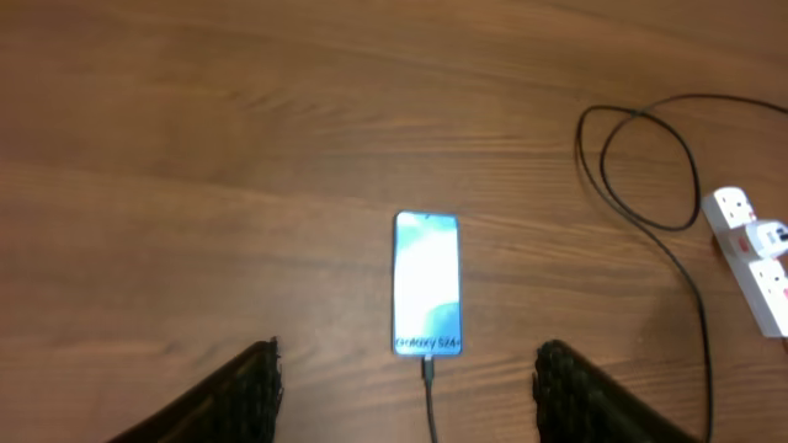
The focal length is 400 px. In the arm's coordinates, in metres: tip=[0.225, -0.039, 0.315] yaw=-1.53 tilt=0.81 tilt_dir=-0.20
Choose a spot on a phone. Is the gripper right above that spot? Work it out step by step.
Phone: at (427, 299)
Where the gripper would land: (312, 357)
Offset right in the image ~ 0.119 m
Offset up in the image ~ 0.062 m
Image right, in the arm's axes = (cos(yaw), sin(yaw)) = (cos(-1.53), sin(-1.53)) = (0.041, -0.999)
Image up, in the arm's axes = (-sin(yaw), cos(yaw)) = (0.999, 0.041)
Move = offset right * image right + offset up * image up = 0.119 * (0.041, -0.999) + 0.062 * (0.999, 0.041) = (0.067, -0.116) m
New position = tip + move = (0.225, -0.039) + (0.067, -0.116) = (0.292, -0.155) m
Length of the move = sqrt(0.067**2 + (-0.116)**2) = 0.134 m
Lined up (within 0.02 m)? 0.134 >= 0.02, so no
